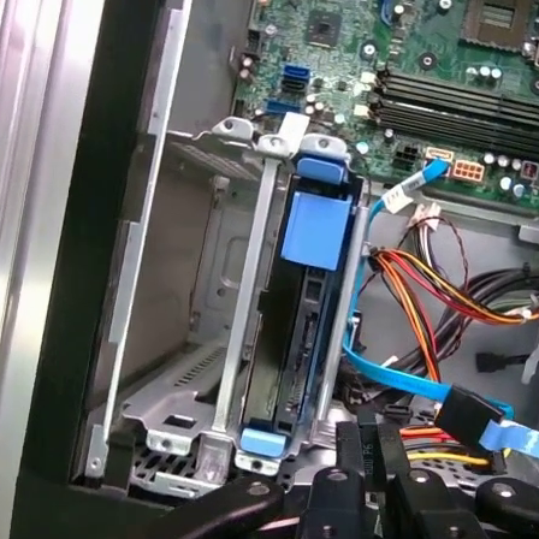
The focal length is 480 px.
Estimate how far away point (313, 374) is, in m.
0.188
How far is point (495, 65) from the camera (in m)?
0.310
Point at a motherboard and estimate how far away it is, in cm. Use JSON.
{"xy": [403, 61], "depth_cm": 31.1}
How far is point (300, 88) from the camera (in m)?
0.307
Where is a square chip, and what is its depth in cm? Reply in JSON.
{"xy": [499, 9], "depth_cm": 30.8}
